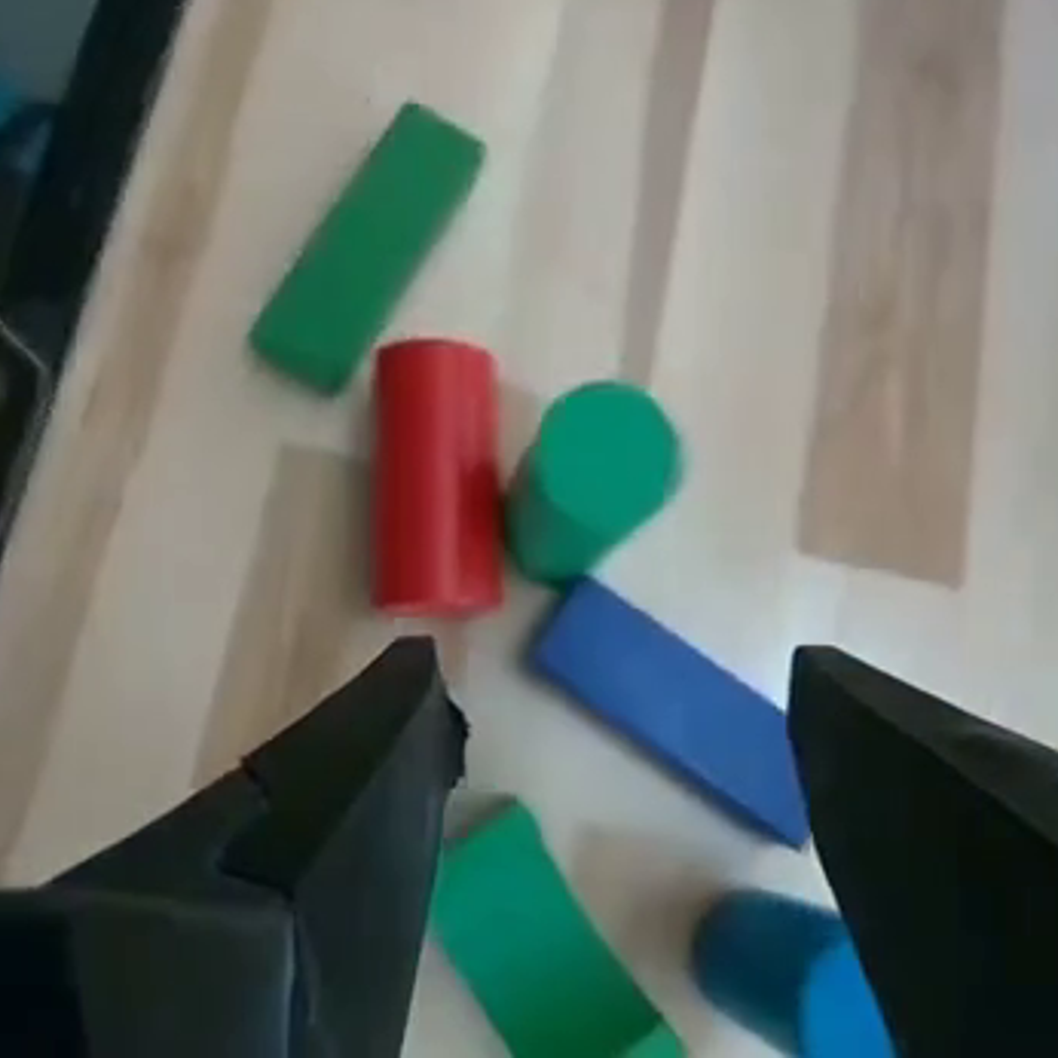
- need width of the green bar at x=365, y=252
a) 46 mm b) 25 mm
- b)
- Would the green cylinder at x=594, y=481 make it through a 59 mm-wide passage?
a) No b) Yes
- b)
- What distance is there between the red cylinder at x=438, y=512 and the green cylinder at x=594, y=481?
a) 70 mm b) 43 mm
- b)
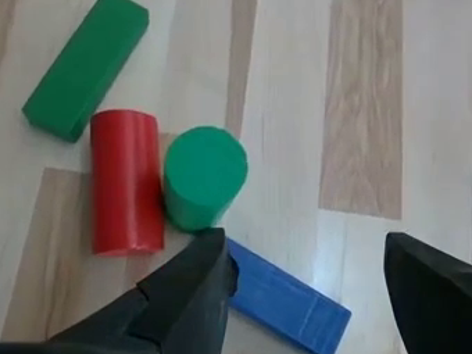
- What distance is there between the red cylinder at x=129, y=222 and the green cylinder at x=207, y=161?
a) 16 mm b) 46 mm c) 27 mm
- b)
